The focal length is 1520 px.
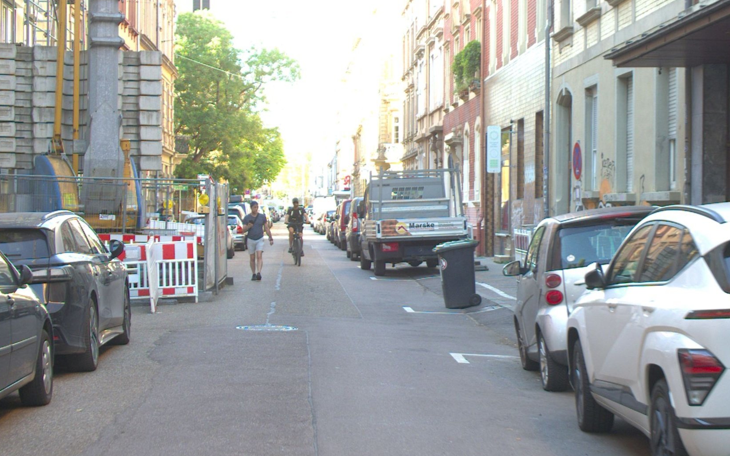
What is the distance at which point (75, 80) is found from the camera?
1090 inches

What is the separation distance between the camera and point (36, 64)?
28177 millimetres

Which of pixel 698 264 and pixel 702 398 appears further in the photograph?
pixel 698 264

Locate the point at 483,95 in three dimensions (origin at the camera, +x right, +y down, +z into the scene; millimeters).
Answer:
(3883, -4329, 49654)

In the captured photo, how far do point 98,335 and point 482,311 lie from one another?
10116mm

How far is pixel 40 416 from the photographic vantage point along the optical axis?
36.4 feet

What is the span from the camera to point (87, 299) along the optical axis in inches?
544

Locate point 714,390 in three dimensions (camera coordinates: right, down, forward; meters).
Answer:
(1.76, 0.81, 7.60)

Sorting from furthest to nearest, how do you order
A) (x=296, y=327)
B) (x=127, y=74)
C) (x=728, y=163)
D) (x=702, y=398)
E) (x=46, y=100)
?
(x=46, y=100), (x=127, y=74), (x=728, y=163), (x=296, y=327), (x=702, y=398)

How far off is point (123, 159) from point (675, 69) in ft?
31.5

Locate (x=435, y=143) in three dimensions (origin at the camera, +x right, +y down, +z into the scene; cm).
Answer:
(305, -364, 6536)

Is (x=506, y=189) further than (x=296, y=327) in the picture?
Yes

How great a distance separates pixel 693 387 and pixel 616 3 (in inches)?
836

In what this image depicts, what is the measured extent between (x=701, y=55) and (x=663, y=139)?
15.3ft

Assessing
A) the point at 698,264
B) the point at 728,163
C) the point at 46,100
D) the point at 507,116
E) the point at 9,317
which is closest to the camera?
the point at 698,264

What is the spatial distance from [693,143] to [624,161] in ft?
15.7

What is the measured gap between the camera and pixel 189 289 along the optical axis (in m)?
24.7

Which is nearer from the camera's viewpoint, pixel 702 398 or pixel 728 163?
pixel 702 398

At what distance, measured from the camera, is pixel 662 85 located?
2434cm

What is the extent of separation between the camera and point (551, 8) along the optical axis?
35678 millimetres

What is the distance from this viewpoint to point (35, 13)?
114 ft

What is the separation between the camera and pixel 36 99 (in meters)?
28.2

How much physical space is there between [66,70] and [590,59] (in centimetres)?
1044
